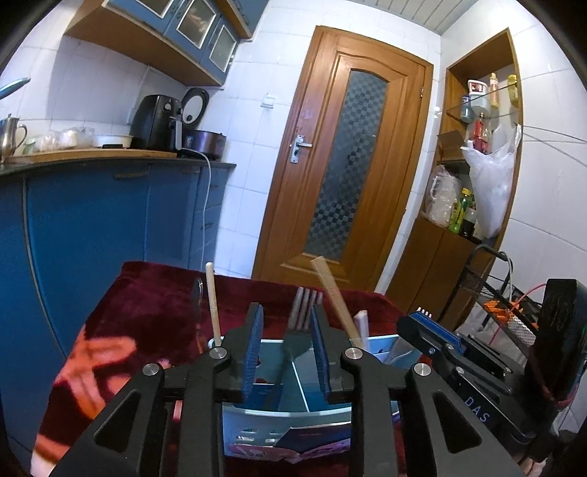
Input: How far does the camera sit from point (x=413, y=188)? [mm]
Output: I'd estimate 1270 millimetres.
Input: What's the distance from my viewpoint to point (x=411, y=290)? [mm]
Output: About 1062 millimetres.
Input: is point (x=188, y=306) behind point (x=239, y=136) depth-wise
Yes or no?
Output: no
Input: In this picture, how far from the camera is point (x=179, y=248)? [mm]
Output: Maybe 1003 millimetres.
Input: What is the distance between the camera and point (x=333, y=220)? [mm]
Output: Looks like 1398 millimetres.
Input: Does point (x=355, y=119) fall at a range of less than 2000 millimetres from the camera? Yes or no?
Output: yes
